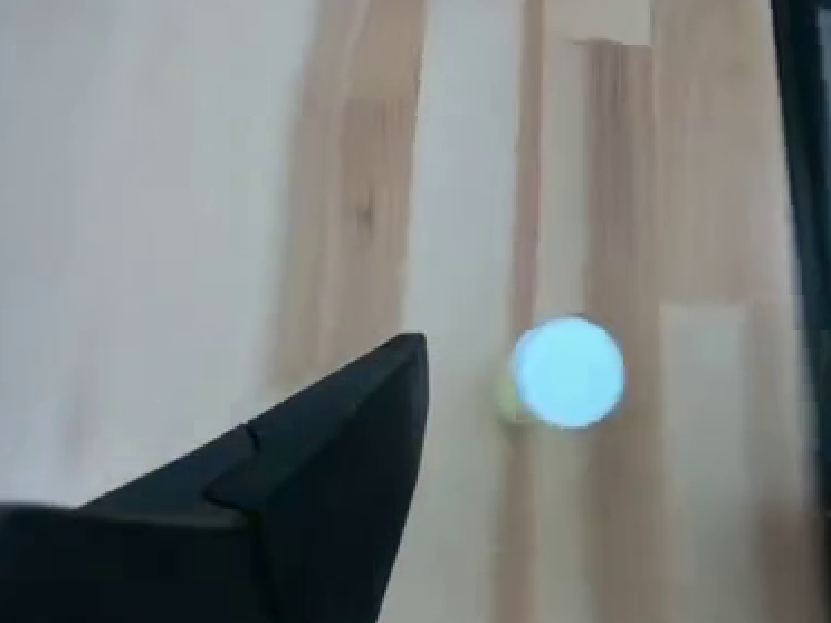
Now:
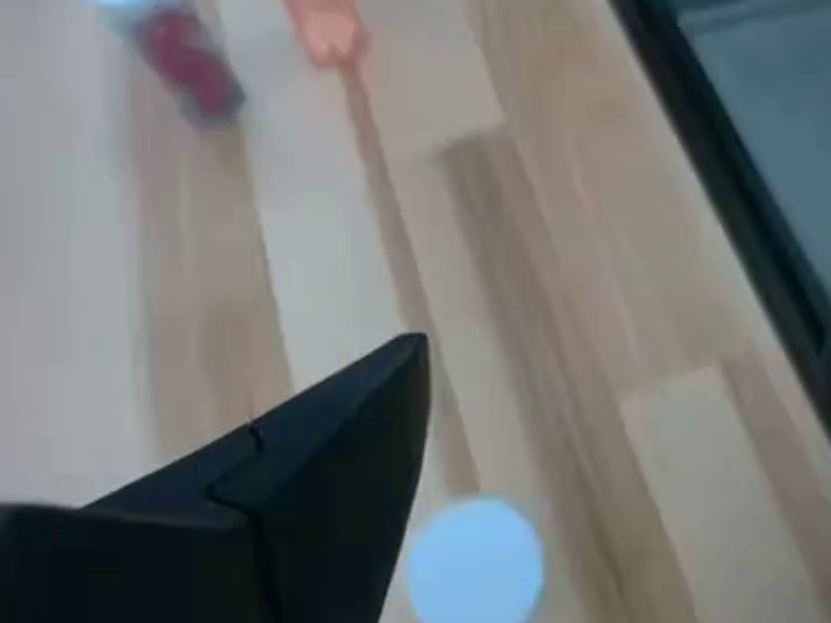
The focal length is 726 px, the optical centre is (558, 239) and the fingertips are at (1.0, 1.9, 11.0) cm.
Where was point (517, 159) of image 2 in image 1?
[649, 77]
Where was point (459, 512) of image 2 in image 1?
[567, 323]
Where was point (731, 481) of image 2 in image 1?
[723, 399]
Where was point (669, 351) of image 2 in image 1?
[713, 282]
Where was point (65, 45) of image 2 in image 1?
out of view
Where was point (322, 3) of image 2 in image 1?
out of view
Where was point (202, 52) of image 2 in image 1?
out of view
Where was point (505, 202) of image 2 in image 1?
[629, 108]
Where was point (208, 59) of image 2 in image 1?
out of view
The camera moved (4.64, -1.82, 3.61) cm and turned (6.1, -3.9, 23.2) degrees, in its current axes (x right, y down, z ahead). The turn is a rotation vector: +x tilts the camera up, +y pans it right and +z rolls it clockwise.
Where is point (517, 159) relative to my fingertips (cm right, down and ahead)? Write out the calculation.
Same point in image 1: (649, 77)
Lens distortion: small
With the camera's turn undone = (649, 77) rotated by (-6.1, 3.9, -23.2) degrees = (641, 122)
Disparity in x = 641 - 517 = 124 px
Pixels from centre = 641 - 558 = 83 px
Depth = (focal length * move right - pixels from centre * move ahead) / disparity = (726 * 4.64 - 83 * 3.61) / 124 = (3368.64 - 299.63) / 124 = 3069.01 / 124 = 24.8 cm
Right of the camera = (x - centre x) * depth / focal length = (517 - 558) * 24.8 / 726 = -1.4 cm
Down from the camera = (y - centre y) * depth / focal length = (159 - 239) * 24.8 / 726 = -2.7 cm
Offset = (right, down, depth) - fingertips = (-1.4, -2.7, 24.8) - (1.0, 1.9, 11.0) = (-2.4, -4.6, 13.8) cm
Between the fingers? no
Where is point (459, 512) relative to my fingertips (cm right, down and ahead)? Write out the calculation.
Same point in image 1: (567, 323)
Lens distortion: small
With the camera's turn undone = (567, 323) rotated by (-6.1, 3.9, -23.2) degrees = (665, 380)
Disparity in x = 665 - 459 = 206 px
Pixels from centre = 665 - 558 = 107 px
Depth = (focal length * move right - pixels from centre * move ahead) / disparity = (726 * 4.64 - 107 * 3.61) / 206 = (3368.64 - 386.27) / 206 = 2982.37 / 206 = 14.5 cm
Right of the camera = (x - centre x) * depth / focal length = (459 - 558) * 14.5 / 726 = -2.0 cm
Down from the camera = (y - centre y) * depth / focal length = (512 - 239) * 14.5 / 726 = 5.5 cm
Offset = (right, down, depth) - fingertips = (-2.0, 5.5, 14.5) - (1.0, 1.9, 11.0) = (-3.0, 3.6, 3.5) cm
Between the fingers? no
